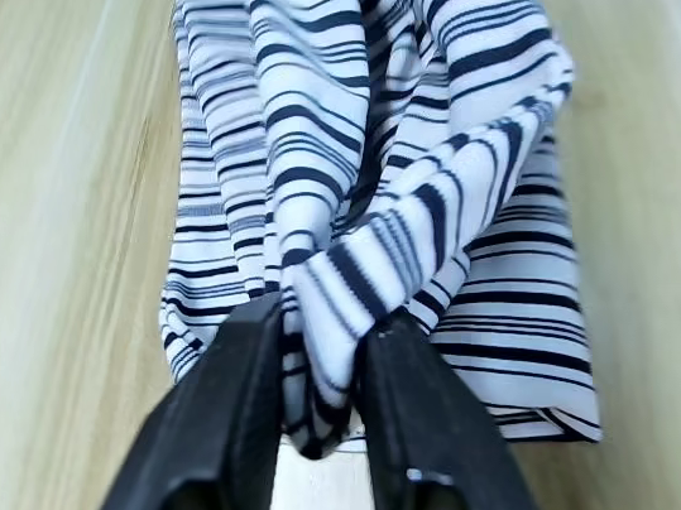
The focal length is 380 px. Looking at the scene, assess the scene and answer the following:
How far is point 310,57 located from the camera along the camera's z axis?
141 millimetres

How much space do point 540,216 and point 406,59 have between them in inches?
3.10

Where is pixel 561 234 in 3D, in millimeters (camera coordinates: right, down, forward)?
(73, -7, 128)

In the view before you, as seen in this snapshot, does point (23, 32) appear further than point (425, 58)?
Yes

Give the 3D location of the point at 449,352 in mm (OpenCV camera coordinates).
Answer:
(34, 31, 119)

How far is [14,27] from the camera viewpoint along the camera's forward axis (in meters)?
0.249

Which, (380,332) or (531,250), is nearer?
(380,332)

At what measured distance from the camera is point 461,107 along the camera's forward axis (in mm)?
114

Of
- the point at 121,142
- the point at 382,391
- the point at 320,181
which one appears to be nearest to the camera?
the point at 382,391

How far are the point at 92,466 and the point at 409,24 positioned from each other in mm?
207

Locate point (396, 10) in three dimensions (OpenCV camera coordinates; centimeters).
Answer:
(2.2, -9.8, 16.3)

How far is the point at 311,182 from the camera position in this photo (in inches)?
4.41

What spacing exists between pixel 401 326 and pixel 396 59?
4.89 inches

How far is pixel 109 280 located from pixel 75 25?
17.5 centimetres

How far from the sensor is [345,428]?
7.6 centimetres

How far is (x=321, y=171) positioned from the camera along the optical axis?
116mm

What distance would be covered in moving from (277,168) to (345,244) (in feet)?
0.170

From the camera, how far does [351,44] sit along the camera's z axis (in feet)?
0.471

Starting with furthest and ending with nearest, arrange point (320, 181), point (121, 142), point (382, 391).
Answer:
1. point (121, 142)
2. point (320, 181)
3. point (382, 391)

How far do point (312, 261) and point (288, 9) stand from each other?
0.121 meters

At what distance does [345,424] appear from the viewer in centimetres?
7.5

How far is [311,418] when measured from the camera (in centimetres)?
7.4

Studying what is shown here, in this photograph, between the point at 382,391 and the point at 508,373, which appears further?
the point at 508,373
